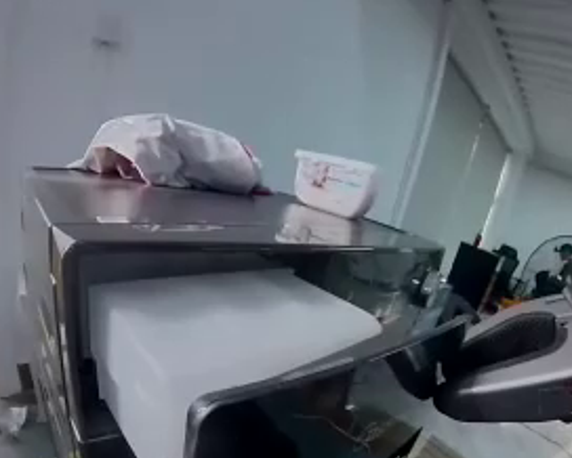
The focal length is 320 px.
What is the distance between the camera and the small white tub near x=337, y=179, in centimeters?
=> 56.9 centimeters
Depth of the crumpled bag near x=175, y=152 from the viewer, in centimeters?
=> 45.2 centimeters
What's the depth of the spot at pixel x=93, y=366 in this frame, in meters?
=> 0.158 meters
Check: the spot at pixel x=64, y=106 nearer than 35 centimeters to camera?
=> no
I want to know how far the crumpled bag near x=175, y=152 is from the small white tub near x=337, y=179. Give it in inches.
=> 10.8 inches
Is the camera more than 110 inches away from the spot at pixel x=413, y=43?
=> no
